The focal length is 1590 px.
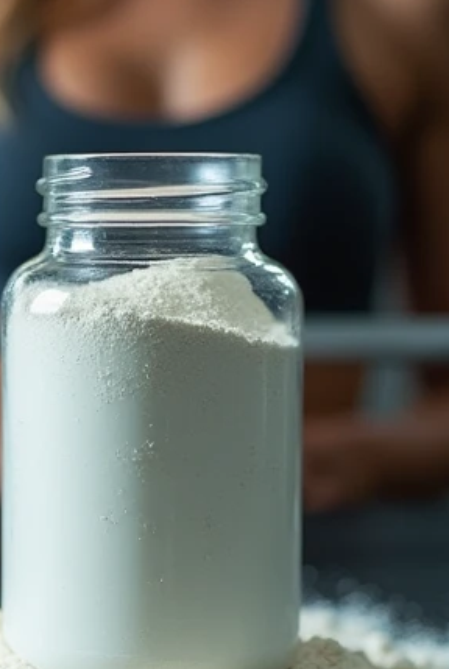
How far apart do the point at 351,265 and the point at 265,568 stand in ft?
2.06

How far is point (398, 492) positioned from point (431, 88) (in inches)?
12.3

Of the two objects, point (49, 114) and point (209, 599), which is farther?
point (49, 114)

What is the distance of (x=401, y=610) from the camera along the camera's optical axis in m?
0.82

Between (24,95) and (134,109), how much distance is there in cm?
8

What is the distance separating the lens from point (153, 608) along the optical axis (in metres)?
0.58

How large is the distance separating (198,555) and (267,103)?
2.04 ft

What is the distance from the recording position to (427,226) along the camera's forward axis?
4.21 ft

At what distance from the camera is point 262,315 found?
61 centimetres

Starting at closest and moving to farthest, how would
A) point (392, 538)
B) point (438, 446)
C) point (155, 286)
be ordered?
1. point (155, 286)
2. point (392, 538)
3. point (438, 446)

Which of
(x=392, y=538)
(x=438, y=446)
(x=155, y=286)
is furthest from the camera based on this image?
(x=438, y=446)

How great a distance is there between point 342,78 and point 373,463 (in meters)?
0.28

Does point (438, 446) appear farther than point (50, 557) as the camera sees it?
Yes

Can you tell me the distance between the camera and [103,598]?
1.92 ft

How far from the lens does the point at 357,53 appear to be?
1203mm

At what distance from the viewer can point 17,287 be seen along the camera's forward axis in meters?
0.62

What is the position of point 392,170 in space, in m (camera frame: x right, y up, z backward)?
(0.13, 0.13, -1.26)

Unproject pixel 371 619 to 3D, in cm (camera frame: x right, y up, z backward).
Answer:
(7, -14, -80)

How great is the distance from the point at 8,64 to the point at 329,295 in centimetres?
30

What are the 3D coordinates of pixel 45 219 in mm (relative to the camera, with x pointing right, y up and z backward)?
(-70, 45, -622)

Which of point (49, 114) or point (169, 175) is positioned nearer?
point (169, 175)

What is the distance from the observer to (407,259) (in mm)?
1323

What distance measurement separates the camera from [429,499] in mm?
1241
